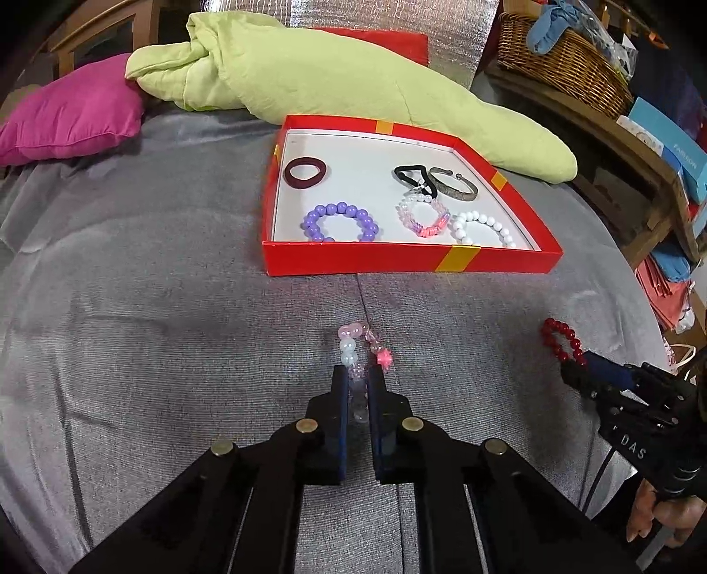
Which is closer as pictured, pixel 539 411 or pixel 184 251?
pixel 539 411

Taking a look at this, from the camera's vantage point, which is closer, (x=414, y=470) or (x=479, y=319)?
(x=414, y=470)

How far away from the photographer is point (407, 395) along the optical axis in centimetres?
13.8

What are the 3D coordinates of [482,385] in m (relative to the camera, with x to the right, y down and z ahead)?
(0.079, 0.050, 0.147)

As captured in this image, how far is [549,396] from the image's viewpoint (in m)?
0.146

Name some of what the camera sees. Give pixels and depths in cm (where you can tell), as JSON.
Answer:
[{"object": "purple bead bracelet", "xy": [340, 220]}, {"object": "magenta cushion", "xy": [71, 123]}, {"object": "black hair tie", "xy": [413, 176]}, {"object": "maroon band", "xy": [305, 172]}, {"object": "green pillow", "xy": [353, 74], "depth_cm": 27.6}, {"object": "red box", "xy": [410, 261], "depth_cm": 18.2}]

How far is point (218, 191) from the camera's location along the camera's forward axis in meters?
0.223

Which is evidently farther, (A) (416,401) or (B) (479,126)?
(B) (479,126)

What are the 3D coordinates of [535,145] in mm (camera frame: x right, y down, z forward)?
(342, -295, 358)

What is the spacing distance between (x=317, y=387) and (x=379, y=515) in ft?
0.248

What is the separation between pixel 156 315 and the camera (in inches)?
5.48

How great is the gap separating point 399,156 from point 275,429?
1.060 feet

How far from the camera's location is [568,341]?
0.177 m

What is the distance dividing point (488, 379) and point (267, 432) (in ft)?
0.429

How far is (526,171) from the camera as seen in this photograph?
0.393 meters

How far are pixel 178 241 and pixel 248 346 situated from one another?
114mm

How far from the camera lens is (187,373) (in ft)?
0.407

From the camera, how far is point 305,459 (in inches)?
2.69
